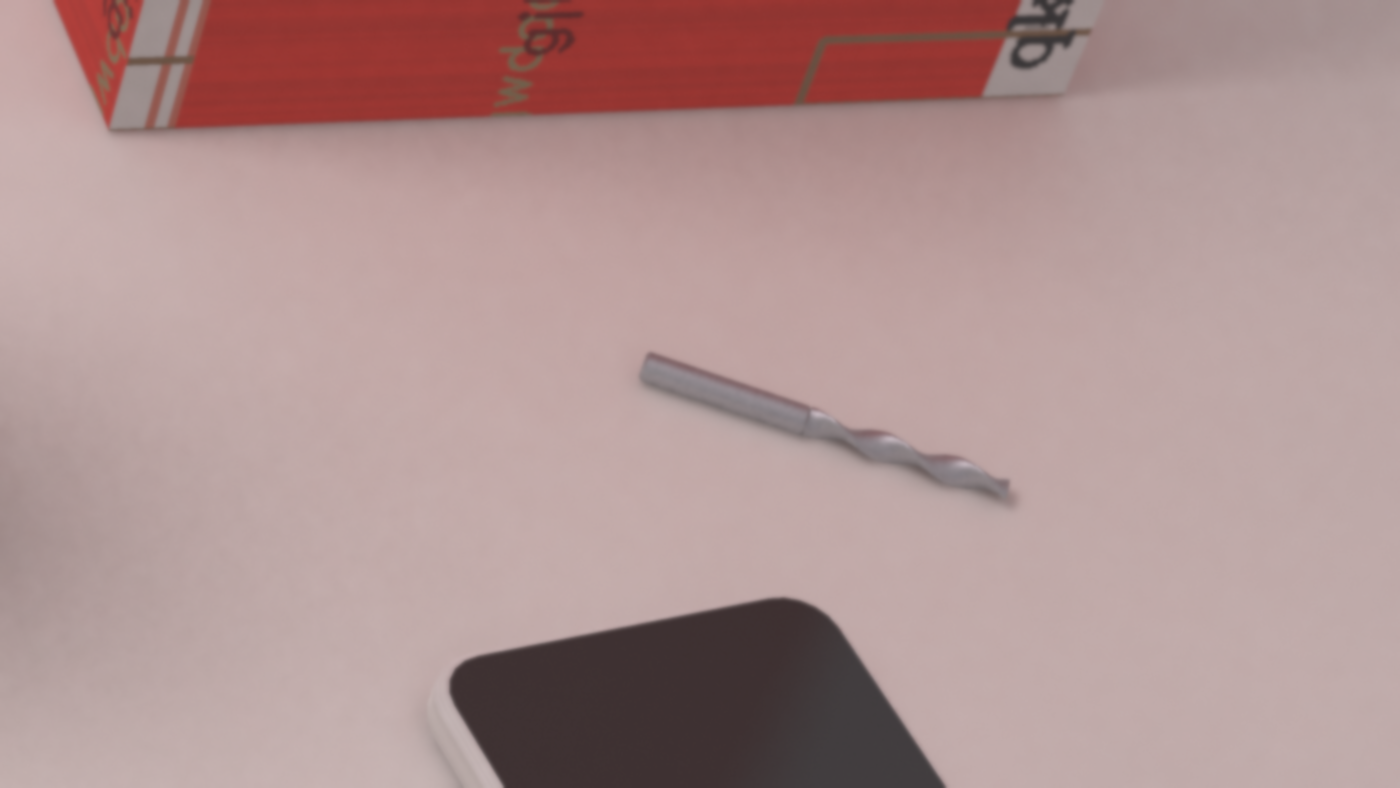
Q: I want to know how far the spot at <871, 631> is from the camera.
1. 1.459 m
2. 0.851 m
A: 2
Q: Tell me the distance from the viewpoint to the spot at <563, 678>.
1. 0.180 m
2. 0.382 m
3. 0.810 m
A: 3
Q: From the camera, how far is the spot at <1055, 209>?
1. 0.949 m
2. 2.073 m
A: 1
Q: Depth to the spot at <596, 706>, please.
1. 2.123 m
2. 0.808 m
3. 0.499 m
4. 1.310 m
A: 2
